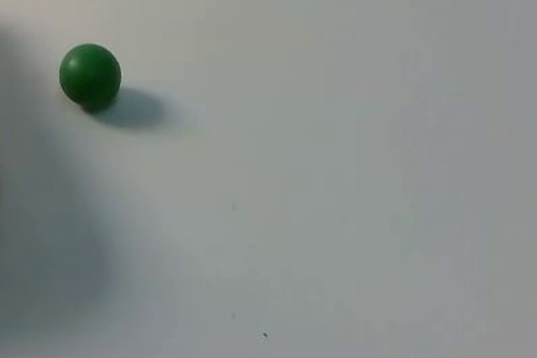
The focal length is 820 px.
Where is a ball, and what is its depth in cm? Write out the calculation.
Location: (89, 65)
Opposite edges: (68, 53), (113, 99)
Size in pixels = √((113 − 68)² + (99 − 53)²) = 64 px
Real size ≈ 4.4 cm
Distance = focal length × real size / size in pixels = 820 × 4.4 / 64 = 56.4 cm
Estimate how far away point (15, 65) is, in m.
0.617
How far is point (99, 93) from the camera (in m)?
0.569
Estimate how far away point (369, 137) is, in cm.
57.3
